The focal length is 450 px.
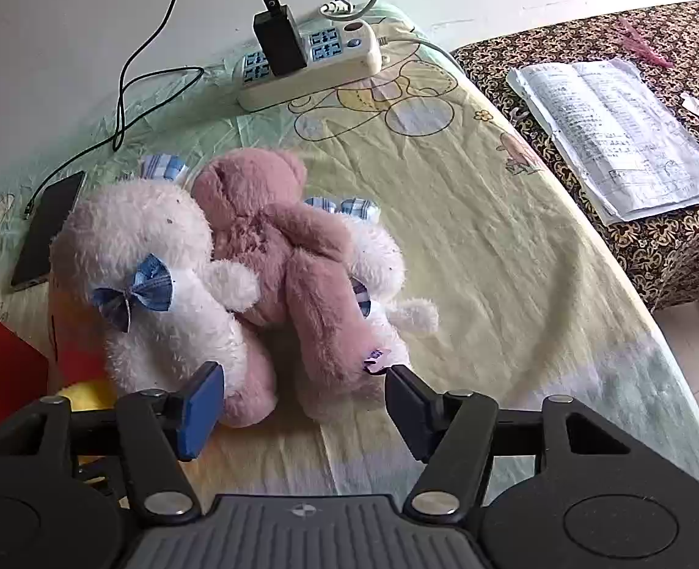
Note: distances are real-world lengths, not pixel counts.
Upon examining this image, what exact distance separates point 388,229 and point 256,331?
6.08 inches

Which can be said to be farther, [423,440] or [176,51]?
[176,51]

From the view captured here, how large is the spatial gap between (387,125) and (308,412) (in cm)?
28.1

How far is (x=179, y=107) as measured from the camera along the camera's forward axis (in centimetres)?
53.6

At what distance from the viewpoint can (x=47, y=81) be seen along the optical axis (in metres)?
0.51

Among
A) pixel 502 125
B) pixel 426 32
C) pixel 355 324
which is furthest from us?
pixel 426 32

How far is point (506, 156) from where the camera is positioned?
35.7cm

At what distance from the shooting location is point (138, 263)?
0.583ft

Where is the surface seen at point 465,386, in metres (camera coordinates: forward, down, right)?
(0.260, 0.061, 0.070)

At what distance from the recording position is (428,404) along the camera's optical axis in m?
0.10

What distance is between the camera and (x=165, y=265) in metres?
0.18

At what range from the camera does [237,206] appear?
227 mm

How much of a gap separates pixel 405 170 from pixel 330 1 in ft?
1.29

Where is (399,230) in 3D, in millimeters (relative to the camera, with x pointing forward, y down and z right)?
(337, -40, 38)

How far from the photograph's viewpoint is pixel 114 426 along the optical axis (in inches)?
3.14

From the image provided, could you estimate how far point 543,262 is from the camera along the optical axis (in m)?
0.29

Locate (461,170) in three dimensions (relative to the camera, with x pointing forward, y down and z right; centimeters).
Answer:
(35.8, -9.3, 9.4)

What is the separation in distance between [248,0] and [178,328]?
22.24 inches

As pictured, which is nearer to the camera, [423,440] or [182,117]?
[423,440]

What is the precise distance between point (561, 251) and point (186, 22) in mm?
570

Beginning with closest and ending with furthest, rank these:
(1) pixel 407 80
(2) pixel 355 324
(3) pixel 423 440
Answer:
(3) pixel 423 440 < (2) pixel 355 324 < (1) pixel 407 80

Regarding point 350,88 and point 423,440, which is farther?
point 350,88
